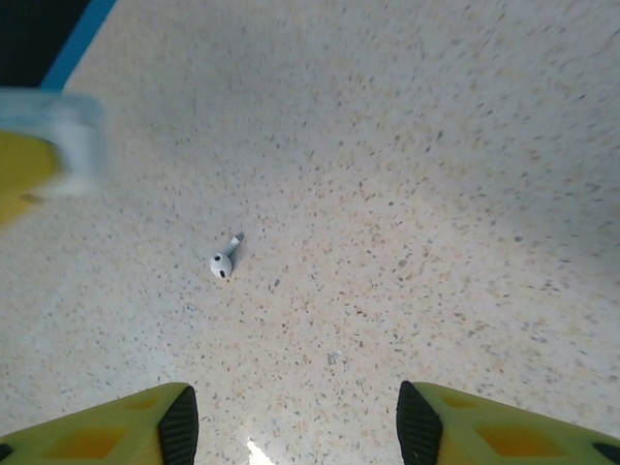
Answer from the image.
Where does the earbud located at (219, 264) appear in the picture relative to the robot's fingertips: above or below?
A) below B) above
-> B)
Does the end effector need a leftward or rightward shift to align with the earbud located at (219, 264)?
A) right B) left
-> B)
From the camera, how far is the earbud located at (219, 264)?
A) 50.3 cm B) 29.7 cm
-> B)
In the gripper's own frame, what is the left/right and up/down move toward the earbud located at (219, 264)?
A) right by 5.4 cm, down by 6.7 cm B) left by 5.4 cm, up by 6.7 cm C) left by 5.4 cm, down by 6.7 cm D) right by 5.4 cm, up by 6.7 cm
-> C)
